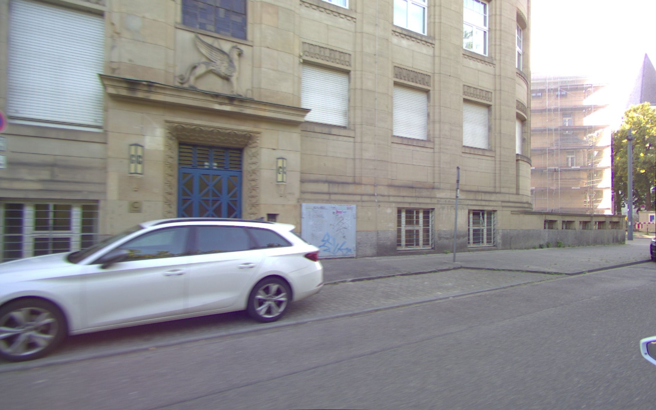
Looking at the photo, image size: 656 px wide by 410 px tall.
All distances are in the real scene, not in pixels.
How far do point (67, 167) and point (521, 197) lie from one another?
1589 centimetres

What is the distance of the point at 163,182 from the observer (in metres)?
7.98

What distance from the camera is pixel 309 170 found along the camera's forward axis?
10.0 meters

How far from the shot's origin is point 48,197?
715 cm

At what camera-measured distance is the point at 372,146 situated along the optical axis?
10.9 meters

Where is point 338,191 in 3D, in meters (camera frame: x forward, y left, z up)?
(10.24, -0.24, 0.47)

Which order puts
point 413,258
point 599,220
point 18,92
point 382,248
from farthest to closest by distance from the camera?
point 599,220 > point 382,248 > point 413,258 > point 18,92

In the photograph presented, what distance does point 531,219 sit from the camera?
14.7m

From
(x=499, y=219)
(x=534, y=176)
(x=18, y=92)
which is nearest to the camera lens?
(x=18, y=92)

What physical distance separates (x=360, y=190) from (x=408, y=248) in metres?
2.70

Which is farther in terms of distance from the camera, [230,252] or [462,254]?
[462,254]

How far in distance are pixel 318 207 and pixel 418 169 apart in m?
4.28

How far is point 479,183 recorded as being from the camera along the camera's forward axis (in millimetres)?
13445

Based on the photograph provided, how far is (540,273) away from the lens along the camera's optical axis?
865 centimetres

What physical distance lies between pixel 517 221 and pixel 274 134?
10947 mm

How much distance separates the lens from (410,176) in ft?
38.9

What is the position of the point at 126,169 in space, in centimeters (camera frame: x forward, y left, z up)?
(753, 457, 82)

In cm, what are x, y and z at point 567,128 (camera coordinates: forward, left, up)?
(3577, -2518, 803)

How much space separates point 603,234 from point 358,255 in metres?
15.1

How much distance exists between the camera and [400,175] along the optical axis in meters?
11.6

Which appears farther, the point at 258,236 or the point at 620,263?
the point at 620,263

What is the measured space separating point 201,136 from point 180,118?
2.29ft

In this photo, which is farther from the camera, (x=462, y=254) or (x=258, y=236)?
(x=462, y=254)
